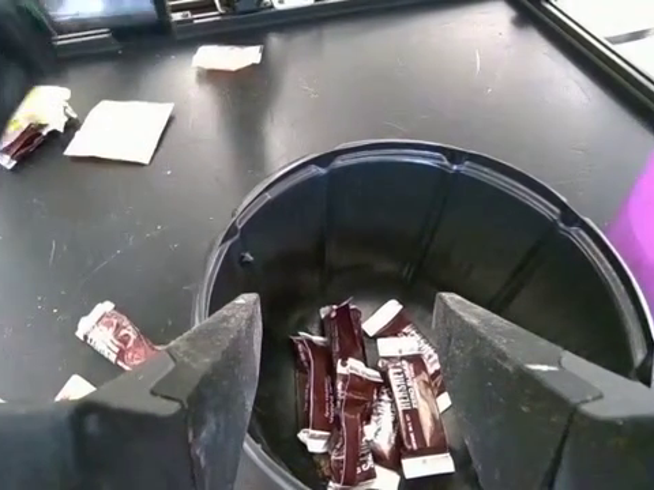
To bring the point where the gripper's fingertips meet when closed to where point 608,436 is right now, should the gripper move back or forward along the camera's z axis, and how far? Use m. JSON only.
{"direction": "back", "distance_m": 0.054}

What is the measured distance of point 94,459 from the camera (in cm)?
3.7

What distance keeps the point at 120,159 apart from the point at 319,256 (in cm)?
23.9

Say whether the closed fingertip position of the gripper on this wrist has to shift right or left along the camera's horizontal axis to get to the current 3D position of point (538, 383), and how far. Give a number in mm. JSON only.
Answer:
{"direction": "right", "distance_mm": 26}

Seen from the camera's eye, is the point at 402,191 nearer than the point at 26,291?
Yes

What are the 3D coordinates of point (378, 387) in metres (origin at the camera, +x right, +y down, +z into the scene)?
(0.030, 0.086, 0.268)

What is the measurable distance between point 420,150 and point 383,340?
12.5 cm

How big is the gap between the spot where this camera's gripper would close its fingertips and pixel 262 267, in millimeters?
129

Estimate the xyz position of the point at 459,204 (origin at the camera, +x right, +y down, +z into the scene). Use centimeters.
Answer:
(7.2, -2.2, 24.5)

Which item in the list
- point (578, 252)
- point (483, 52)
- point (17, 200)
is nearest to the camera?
point (578, 252)

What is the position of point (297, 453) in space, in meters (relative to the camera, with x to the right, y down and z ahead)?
(-0.017, 0.122, 0.258)

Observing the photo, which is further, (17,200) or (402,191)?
(17,200)

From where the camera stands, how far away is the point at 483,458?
0.09 meters

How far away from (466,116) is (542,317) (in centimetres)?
28.2

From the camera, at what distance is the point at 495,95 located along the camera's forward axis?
478 mm

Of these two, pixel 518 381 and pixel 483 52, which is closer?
pixel 518 381

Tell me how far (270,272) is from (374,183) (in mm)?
75

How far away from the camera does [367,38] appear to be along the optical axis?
0.53 metres

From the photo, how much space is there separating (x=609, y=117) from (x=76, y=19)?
580 millimetres

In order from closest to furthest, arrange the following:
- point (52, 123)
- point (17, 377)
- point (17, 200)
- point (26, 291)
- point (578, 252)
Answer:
point (578, 252)
point (17, 377)
point (26, 291)
point (17, 200)
point (52, 123)

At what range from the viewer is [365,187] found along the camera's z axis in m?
0.24

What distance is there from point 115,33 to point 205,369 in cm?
54.7

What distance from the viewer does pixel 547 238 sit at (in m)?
0.22

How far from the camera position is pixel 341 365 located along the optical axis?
268mm

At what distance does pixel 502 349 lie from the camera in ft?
0.25

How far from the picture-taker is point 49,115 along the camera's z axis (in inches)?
15.58

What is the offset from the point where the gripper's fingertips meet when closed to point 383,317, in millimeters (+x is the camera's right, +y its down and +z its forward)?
(33, 32, 195)
